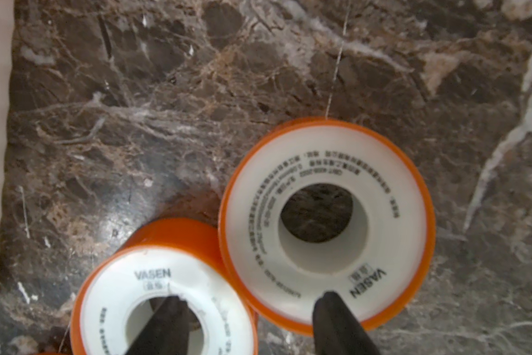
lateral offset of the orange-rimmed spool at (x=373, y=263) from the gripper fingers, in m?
right: 0.043
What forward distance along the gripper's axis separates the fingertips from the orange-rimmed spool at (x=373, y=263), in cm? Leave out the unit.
1.8
